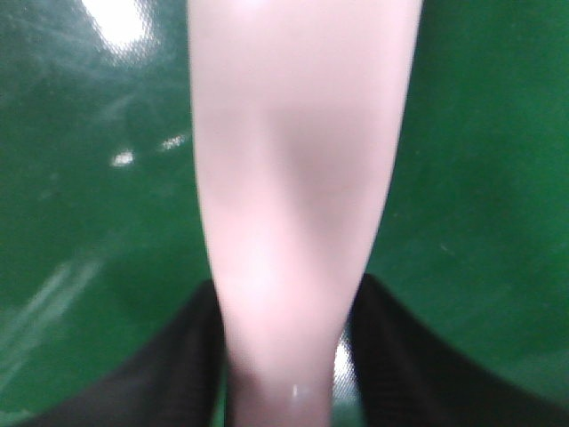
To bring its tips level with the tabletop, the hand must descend 3.7 centimeters.
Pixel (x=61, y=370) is 0.0 centimeters above the tabletop.
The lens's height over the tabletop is 13.8 centimeters.
